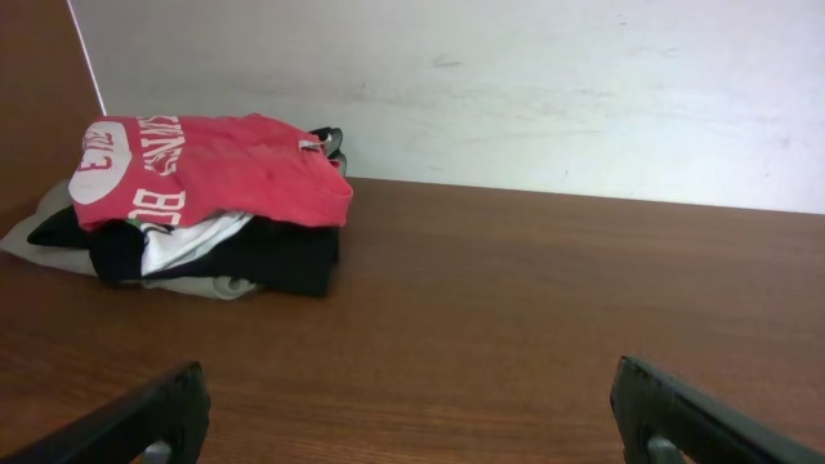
<question>For the next grasp on the dark fabric @ 58,232, shift left or shift right?</question>
<answer>Left</answer>
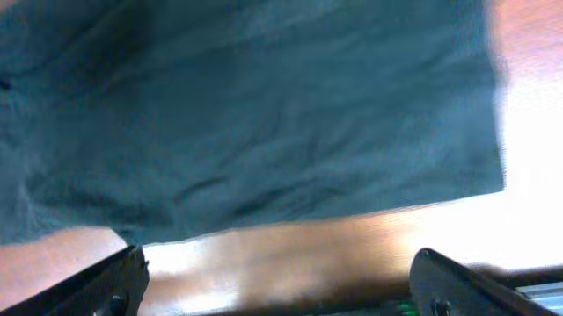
<question>For the next grasp on the dark fabric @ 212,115, shift left or shift right?</question>
<answer>Left</answer>
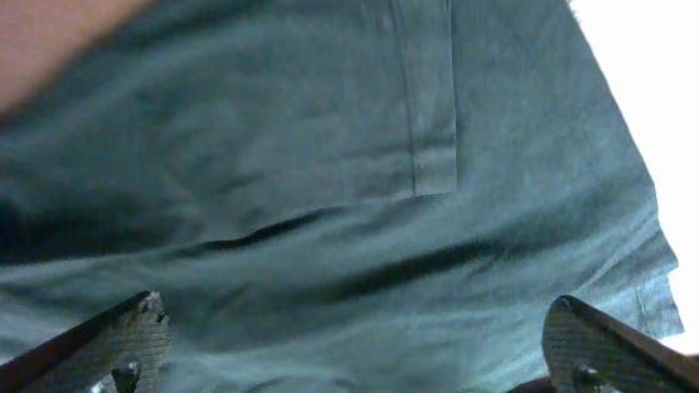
<question>For the next grasp on the fabric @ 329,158, shift left or shift right?</question>
<answer>Left</answer>
